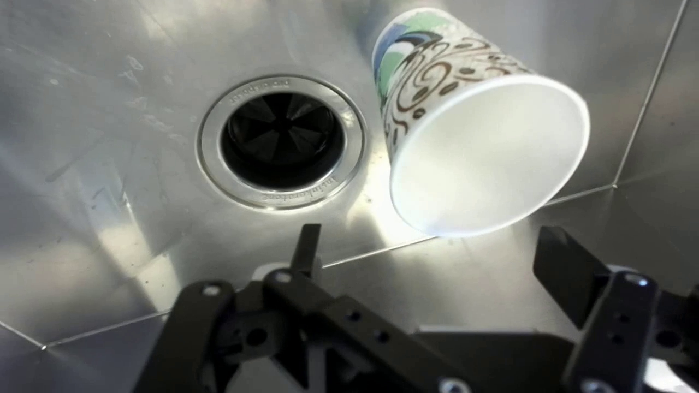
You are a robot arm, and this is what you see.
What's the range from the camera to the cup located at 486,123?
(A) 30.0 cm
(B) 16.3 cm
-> B
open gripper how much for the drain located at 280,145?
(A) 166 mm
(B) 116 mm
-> B
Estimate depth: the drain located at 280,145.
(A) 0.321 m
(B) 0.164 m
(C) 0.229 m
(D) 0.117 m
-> A
